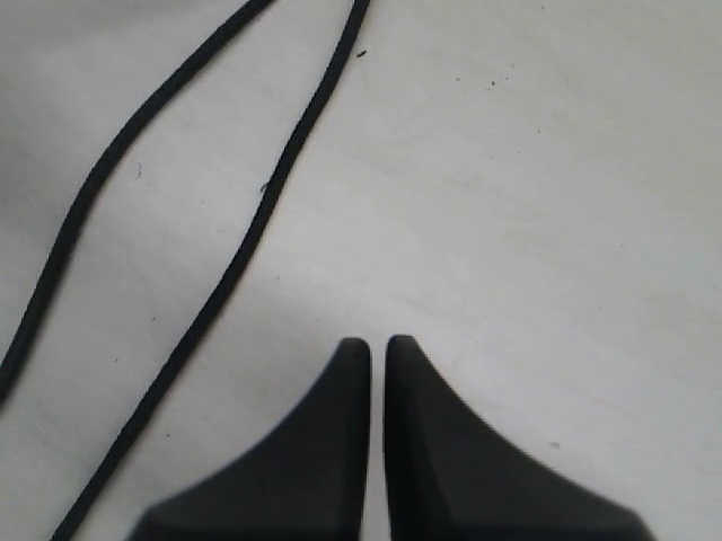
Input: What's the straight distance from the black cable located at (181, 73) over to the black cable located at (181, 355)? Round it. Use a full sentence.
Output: Measured in 3D, the distance from the black cable located at (181, 73) to the black cable located at (181, 355) is 12 centimeters.
